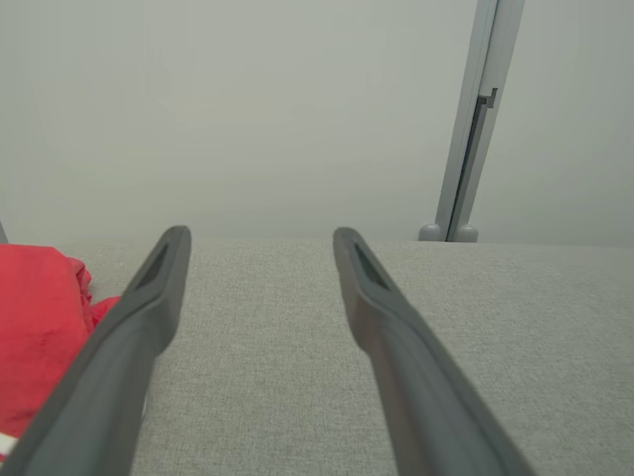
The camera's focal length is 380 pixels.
What's the range from the camera to the surface at (304, 267)? Answer: 0.416 m.
Could you estimate how far the surface at (293, 278) is from the camera? Answer: 0.397 m.
Work out how far the surface at (324, 133) is from the camera's viewpoint. Answer: 0.678 m.
How far back from the lens is the surface at (476, 39)? Answer: 0.607 m.
Give the depth of the surface at (524, 441) relative to the camera. Answer: 0.252 m.
camera to the surface at (159, 264) distance pls Answer: 0.087 m.
Could you estimate how far the surface at (26, 58) is from the camera? Answer: 0.595 m.
